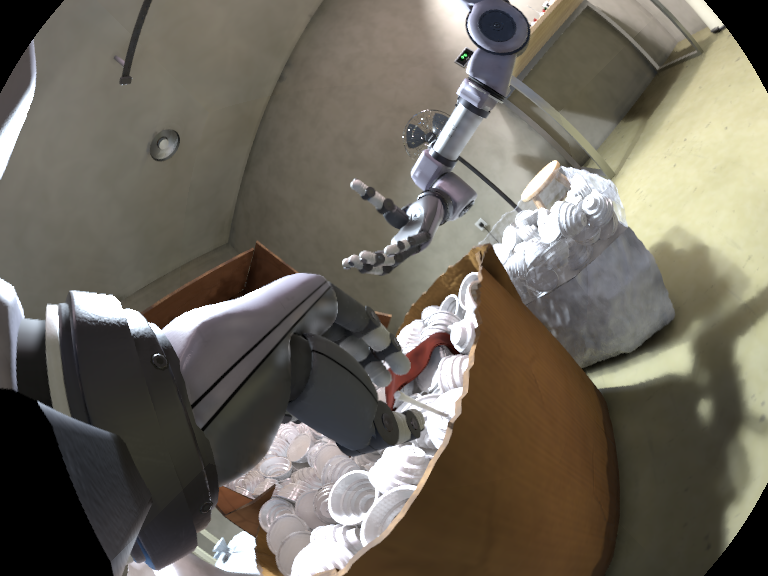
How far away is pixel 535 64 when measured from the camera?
1.203 metres

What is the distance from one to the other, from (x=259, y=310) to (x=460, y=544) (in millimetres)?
211

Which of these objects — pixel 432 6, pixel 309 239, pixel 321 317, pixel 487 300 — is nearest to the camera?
pixel 321 317

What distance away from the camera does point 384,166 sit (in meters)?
2.187

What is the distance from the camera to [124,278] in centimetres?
196.8

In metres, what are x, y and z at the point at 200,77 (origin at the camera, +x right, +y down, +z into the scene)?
(-1.607, -1.843, 1.318)

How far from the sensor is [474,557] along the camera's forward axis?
113 mm

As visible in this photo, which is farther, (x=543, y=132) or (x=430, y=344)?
(x=543, y=132)

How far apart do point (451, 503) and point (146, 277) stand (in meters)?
3.812

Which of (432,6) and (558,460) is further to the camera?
(432,6)

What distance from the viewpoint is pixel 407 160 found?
208.2 cm

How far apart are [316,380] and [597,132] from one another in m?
2.449

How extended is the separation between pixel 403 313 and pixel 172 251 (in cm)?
308.4

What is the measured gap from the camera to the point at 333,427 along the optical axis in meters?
0.077

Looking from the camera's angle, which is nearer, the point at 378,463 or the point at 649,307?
the point at 378,463

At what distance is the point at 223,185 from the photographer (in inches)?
106.11

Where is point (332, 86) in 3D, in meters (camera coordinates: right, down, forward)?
(-0.499, -1.954, 1.952)

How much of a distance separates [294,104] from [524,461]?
10.197 ft

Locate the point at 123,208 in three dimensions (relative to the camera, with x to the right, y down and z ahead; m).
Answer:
(-2.517, -0.768, 1.510)

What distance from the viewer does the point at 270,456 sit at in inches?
17.72

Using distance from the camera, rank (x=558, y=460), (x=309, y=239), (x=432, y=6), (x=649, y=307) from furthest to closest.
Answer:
1. (x=309, y=239)
2. (x=432, y=6)
3. (x=649, y=307)
4. (x=558, y=460)

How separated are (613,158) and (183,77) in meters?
3.277

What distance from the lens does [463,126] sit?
0.354 meters
